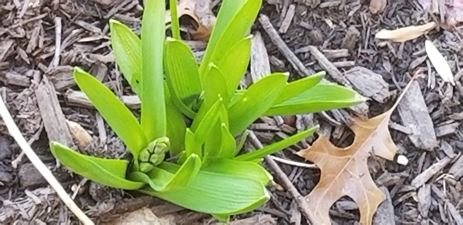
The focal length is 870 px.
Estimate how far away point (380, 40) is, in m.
0.71
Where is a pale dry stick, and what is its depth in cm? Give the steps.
Pixel: (57, 43)
Endpoints: (54, 67), (59, 17)
Span in pixels = √((59 - 54)² + (67 - 17)²) = 50 px
Actual span ≈ 3.7 cm
Distance from the camera = focal length · actual span / span in pixels = 870 · 3.7 / 50 = 64.4 cm
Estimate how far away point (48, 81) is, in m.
0.62
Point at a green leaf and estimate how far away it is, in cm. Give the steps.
Pixel: (215, 193)
Endpoints: (139, 190), (269, 196)
Span in pixels = √((269 - 139)² + (196 - 190)²) = 130 px
Actual span ≈ 8.4 cm
Distance from the camera = focal length · actual span / span in pixels = 870 · 8.4 / 130 = 56.2 cm
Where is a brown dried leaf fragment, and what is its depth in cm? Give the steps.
Pixel: (405, 32)
Endpoints: (375, 37), (435, 27)
Span in pixels = √((435 - 375)² + (37 - 27)²) = 61 px
Actual span ≈ 5.1 cm
Distance from the camera = focal length · actual span / span in pixels = 870 · 5.1 / 61 = 72.7 cm
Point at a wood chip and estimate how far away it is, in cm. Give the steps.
Pixel: (52, 114)
Endpoints: (43, 76), (66, 145)
Span in pixels = √((66 - 43)² + (145 - 76)²) = 73 px
Actual span ≈ 5.2 cm
Distance from the camera = focal length · actual span / span in pixels = 870 · 5.2 / 73 = 62.0 cm
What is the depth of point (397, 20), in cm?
72.5
